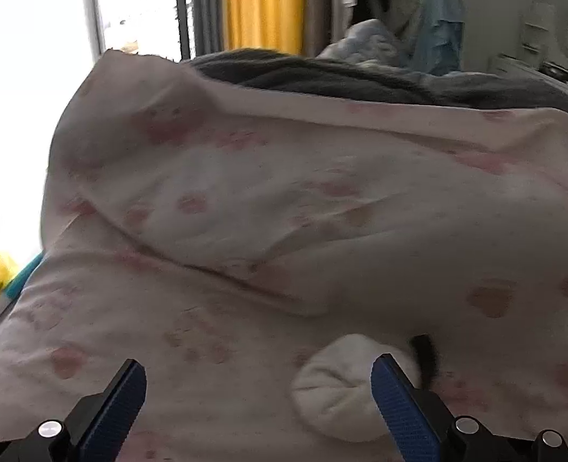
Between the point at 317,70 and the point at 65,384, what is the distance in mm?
359

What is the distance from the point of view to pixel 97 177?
312 mm

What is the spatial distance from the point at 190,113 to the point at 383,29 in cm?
47.4

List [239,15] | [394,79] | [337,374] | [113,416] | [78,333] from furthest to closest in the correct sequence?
[239,15]
[394,79]
[78,333]
[337,374]
[113,416]

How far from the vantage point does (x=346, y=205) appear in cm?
20.1

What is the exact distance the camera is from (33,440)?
0.051 meters

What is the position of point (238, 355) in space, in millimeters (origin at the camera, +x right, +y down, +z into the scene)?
(-30, 83, 210)

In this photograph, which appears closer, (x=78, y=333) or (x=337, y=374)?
(x=337, y=374)

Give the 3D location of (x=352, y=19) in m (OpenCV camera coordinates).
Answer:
(0.359, -1.075, 1.406)

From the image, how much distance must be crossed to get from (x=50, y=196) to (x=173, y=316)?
0.254m

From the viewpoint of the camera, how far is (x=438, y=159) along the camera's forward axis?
19.3 centimetres

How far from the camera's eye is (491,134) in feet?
0.659

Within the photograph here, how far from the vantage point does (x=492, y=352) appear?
0.179 metres

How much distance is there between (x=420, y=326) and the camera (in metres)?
0.196

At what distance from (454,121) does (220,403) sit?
0.800ft

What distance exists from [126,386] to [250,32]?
1.928m

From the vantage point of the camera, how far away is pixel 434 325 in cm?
19.1

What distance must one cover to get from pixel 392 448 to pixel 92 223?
366 mm

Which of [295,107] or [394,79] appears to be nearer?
[295,107]

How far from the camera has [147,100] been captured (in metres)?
0.291

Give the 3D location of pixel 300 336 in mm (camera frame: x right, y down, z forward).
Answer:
(12, 74, 227)

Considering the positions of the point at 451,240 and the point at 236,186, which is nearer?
the point at 451,240

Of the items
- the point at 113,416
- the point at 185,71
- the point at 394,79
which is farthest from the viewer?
the point at 394,79
